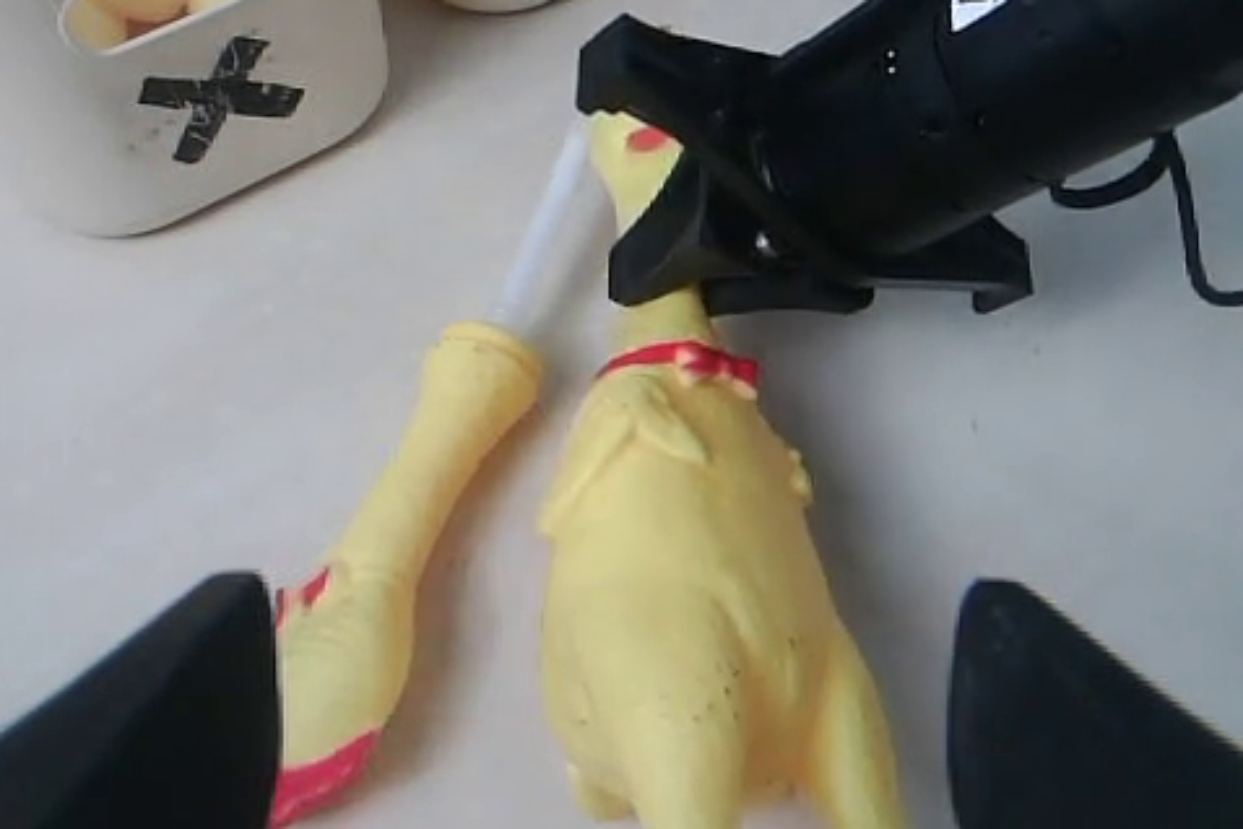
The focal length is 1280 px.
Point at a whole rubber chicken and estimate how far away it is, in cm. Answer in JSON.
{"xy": [708, 687], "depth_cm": 29.8}
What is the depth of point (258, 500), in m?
0.438
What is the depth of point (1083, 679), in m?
0.096
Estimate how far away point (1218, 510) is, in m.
0.414
